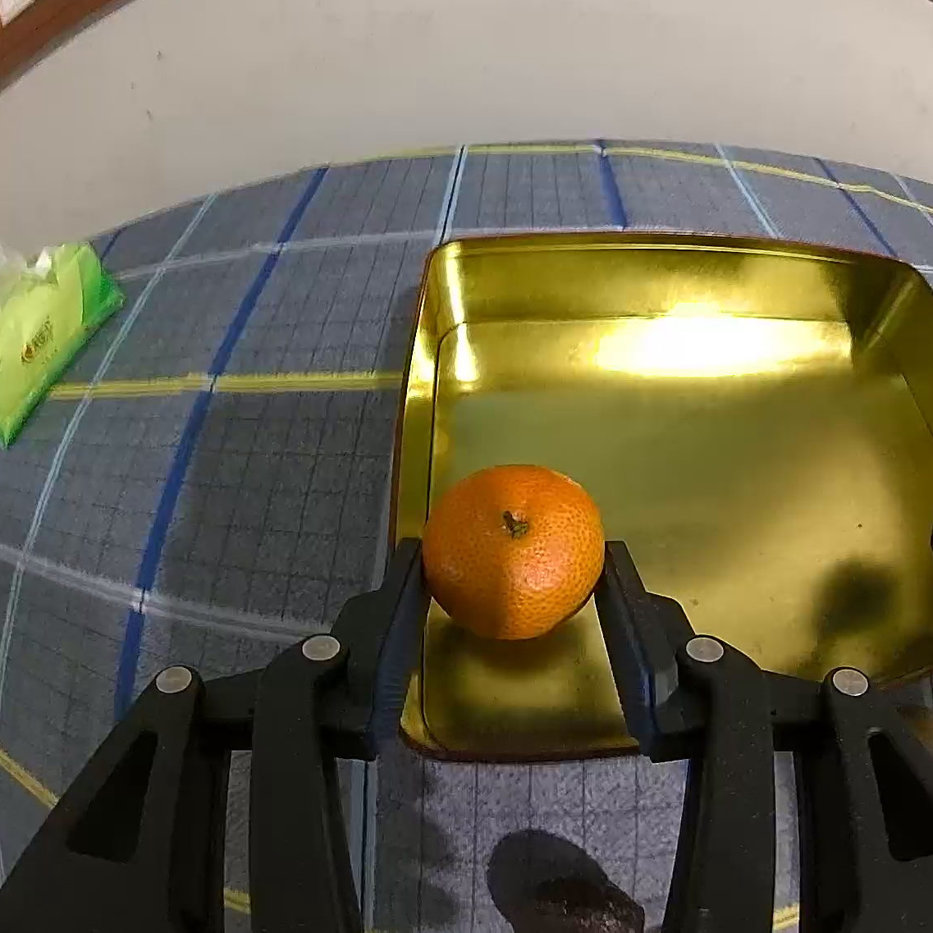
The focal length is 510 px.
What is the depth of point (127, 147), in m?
0.389
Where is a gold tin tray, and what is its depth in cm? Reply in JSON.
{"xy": [761, 412], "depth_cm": 19.8}
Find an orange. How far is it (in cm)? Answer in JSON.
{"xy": [514, 538], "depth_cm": 10.0}
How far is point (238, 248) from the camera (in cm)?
28.7
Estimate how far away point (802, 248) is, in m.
0.190
